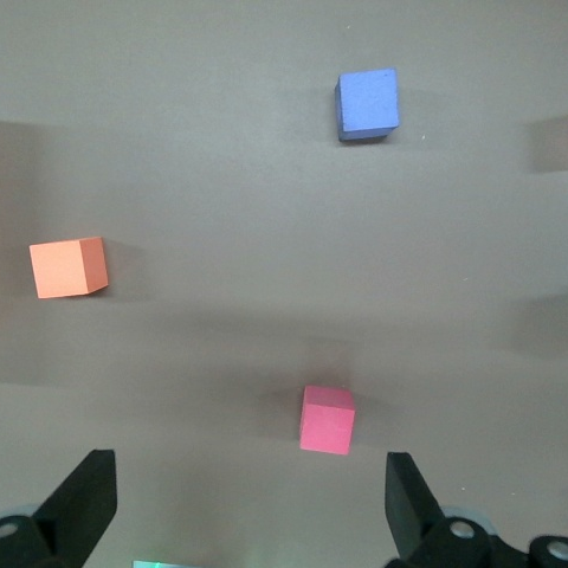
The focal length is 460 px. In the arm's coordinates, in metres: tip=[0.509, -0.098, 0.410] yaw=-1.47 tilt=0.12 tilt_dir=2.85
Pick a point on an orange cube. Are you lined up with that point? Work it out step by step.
Orange cube: at (69, 266)
Where the gripper would land: (288, 272)
Offset right in the picture: about -0.247 m
Offset up in the picture: about 0.020 m
Picture right, in the arm's axes = (cos(yaw), sin(yaw)) = (cos(-1.47), sin(-1.47)) = (0.101, -0.995)
Picture up, in the arm's axes = (-sin(yaw), cos(yaw)) = (0.995, 0.101)
Move = offset right * picture right + offset up * picture up = -0.247 * (0.101, -0.995) + 0.020 * (0.995, 0.101) = (-0.005, 0.248) m
Target = tip + move = (0.509, -0.098) + (-0.005, 0.248) = (0.504, 0.150) m
Length of the move = sqrt((-0.005)^2 + 0.248^2) = 0.248 m
Lined up (within 0.02 m)? 0.248 >= 0.02, so no
